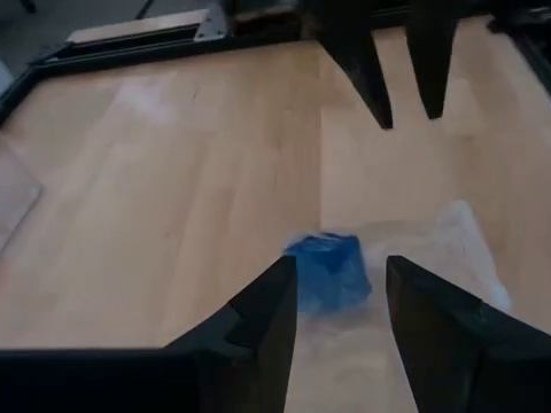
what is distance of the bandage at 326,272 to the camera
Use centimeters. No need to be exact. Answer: Roughly 25 cm
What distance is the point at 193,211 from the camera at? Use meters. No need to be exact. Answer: Roughly 0.38 m
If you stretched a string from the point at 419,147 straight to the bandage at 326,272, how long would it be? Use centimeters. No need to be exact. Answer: Roughly 19 cm
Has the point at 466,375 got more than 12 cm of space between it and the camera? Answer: No
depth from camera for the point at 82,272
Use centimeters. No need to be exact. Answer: Roughly 36 cm
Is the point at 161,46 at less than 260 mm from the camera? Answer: No
